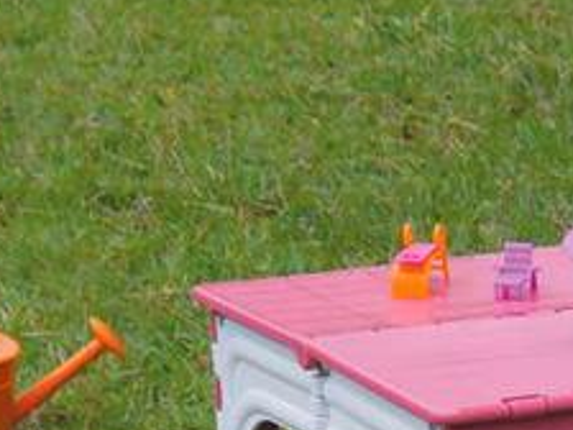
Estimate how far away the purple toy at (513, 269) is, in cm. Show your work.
Edges: (515, 241), (515, 303)
Actual span ≈ 8.3 cm
Apparent span = 303 - 241 = 62 px
Focal length ≈ 2570 px
Distance from the camera = focal length × actual span / apparent span = 2570 × 8.3 / 62 = 344.0 cm
